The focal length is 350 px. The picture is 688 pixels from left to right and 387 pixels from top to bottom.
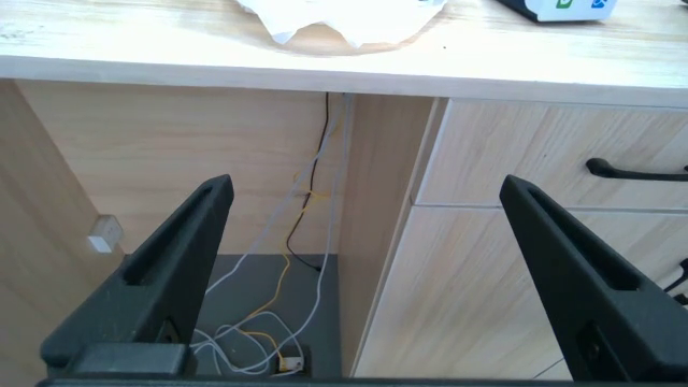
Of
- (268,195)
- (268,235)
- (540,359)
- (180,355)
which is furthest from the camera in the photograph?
(268,235)

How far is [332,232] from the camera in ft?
3.639

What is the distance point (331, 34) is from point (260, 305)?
3.000 ft

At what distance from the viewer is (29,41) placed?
272mm

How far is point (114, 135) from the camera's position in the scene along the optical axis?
2.668ft

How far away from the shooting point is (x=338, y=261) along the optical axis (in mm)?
1129

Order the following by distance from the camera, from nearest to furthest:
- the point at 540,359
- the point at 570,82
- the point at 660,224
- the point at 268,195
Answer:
the point at 570,82
the point at 660,224
the point at 540,359
the point at 268,195

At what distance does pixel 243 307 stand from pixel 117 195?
1.544 feet

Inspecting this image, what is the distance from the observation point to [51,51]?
267 millimetres

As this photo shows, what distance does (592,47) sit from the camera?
0.318 m

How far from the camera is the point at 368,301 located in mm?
582

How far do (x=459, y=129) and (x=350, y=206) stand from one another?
521 mm

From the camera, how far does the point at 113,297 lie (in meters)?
0.076

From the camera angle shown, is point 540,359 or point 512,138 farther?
point 540,359

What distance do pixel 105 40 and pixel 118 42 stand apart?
0.036 ft

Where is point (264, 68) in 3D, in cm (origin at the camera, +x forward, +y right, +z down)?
(27.5, -5.9, -10.2)

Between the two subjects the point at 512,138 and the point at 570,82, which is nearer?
the point at 570,82

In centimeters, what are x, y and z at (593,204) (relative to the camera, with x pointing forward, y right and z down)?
(42.0, 30.3, 0.6)

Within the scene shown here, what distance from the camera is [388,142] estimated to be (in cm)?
46.4

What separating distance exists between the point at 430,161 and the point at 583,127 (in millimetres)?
140

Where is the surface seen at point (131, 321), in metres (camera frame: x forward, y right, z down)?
(0.070, -0.042, 0.024)

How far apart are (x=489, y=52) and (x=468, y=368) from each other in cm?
70.8

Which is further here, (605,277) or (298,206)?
(298,206)
